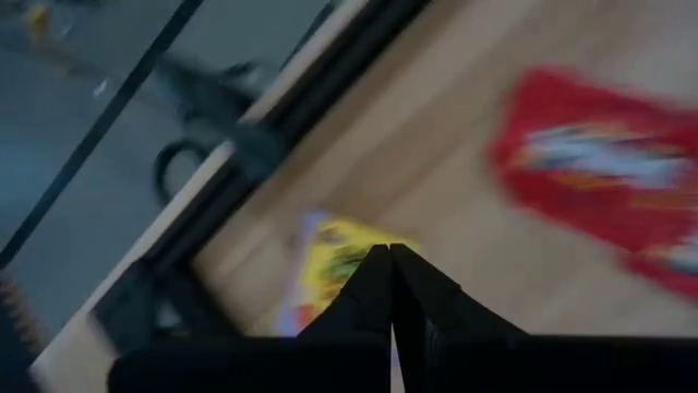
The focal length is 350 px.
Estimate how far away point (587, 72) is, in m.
0.166
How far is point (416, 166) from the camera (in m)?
0.192
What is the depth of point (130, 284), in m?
0.227
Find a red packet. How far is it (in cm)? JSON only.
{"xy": [594, 149], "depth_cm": 15.9}
